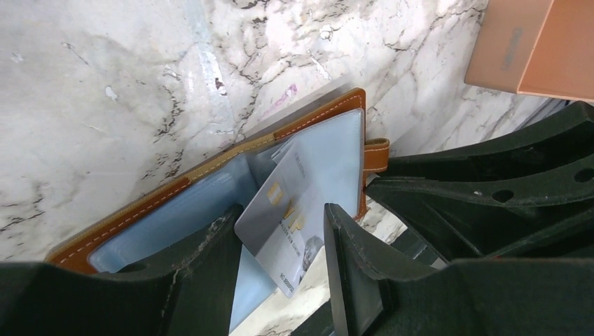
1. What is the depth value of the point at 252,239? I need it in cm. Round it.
14 cm.
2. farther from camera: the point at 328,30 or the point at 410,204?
The point at 410,204.
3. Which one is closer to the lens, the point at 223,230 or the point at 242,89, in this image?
The point at 223,230.
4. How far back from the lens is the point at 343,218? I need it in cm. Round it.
12 cm.
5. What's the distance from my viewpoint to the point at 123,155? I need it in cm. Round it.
11 cm.
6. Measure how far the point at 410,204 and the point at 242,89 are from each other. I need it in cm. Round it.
13 cm.
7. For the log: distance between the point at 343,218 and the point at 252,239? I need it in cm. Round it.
4 cm.
